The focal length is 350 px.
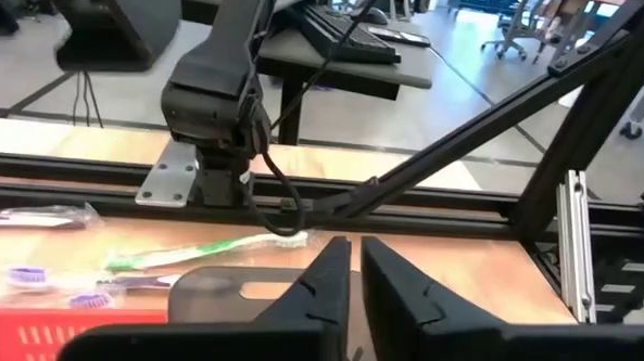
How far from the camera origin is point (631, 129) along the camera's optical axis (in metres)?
3.046

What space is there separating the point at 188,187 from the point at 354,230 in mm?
188

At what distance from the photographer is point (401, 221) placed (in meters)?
0.397

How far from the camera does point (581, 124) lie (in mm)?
339

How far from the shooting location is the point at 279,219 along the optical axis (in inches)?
14.85

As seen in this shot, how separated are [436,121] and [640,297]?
2422mm

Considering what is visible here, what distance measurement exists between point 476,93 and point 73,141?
11.937 feet

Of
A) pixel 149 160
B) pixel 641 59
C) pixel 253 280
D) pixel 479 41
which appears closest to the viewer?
pixel 253 280

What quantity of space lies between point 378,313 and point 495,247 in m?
0.378

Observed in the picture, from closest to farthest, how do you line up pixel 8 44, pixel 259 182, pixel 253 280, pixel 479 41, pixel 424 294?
pixel 424 294 < pixel 253 280 < pixel 259 182 < pixel 8 44 < pixel 479 41

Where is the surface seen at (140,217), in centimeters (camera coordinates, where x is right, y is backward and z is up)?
(-18.8, -36.1, -3.8)

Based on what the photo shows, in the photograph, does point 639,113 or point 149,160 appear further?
point 639,113

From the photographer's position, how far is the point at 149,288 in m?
0.298

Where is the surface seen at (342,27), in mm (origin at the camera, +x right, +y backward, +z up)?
(44, -758, 328)

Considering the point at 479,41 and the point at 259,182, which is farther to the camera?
the point at 479,41

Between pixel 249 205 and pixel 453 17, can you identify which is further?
pixel 453 17

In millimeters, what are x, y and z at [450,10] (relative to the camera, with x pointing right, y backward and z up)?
(1755, -4843, 2336)

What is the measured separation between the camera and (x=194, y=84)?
29.6cm

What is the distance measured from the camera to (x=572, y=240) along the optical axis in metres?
0.356

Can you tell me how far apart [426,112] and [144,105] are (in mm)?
2126

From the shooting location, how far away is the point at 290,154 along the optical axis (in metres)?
0.516

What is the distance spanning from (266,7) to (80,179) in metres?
0.275

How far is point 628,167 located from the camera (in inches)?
100.97
